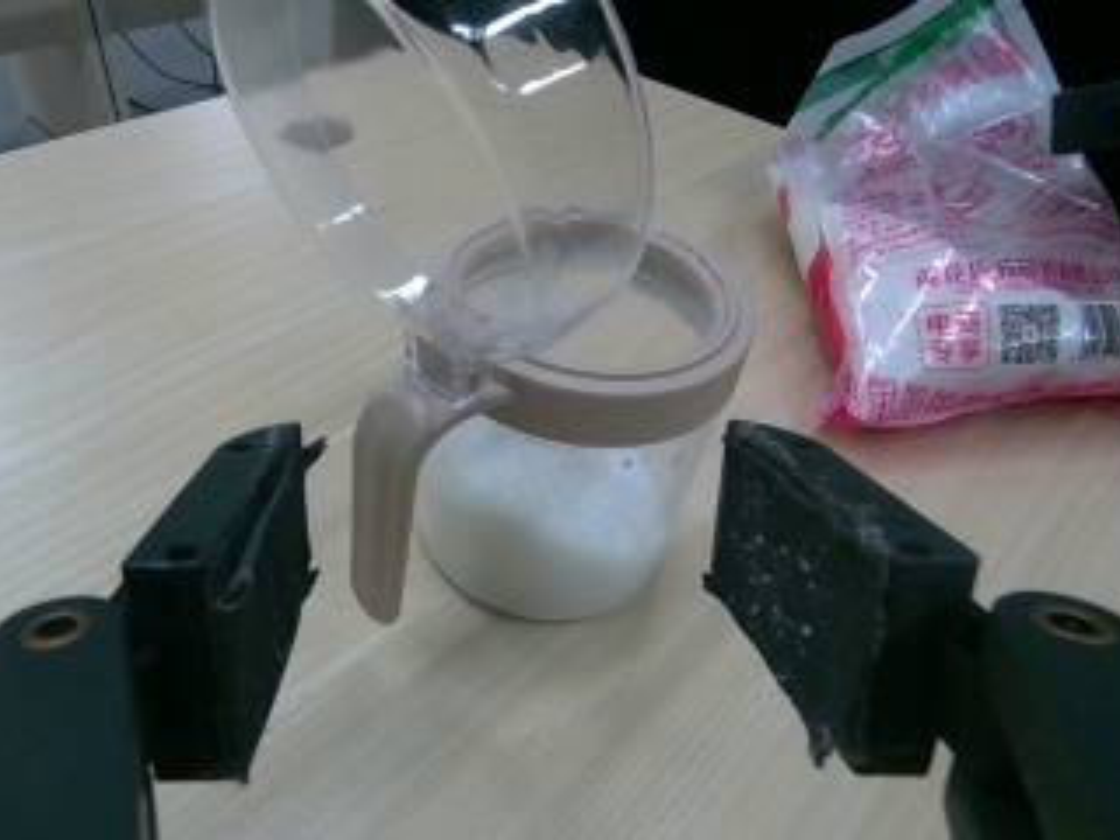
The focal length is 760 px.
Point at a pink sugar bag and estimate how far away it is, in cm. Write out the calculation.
Location: (957, 236)
Edge pixels: (813, 304), (1100, 183)
Size in the image = √((1100 - 813)² + (304 - 183)²) = 311 px
Actual size ≈ 12.7 cm
Distance = focal length × actual size / size in the image = 760 × 12.7 / 311 = 31.0 cm
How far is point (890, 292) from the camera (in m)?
0.283
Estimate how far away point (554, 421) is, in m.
0.163
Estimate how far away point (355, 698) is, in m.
0.199
